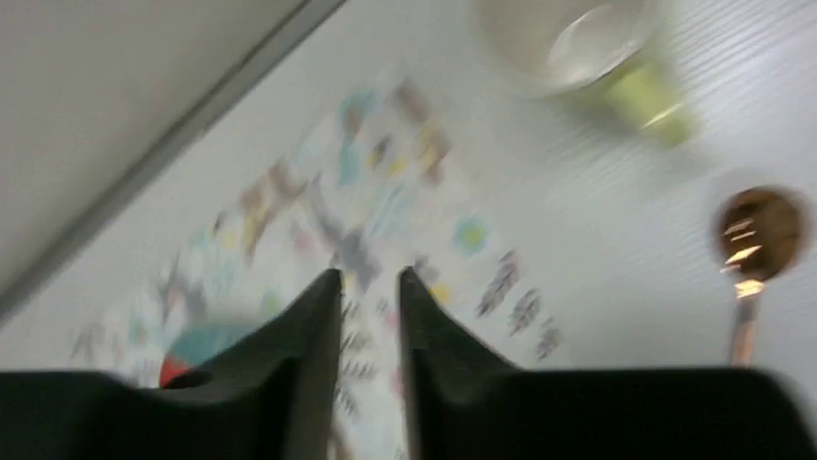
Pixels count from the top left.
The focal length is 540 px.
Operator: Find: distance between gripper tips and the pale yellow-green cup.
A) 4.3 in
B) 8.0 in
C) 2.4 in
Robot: B) 8.0 in
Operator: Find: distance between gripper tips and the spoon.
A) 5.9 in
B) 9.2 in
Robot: B) 9.2 in
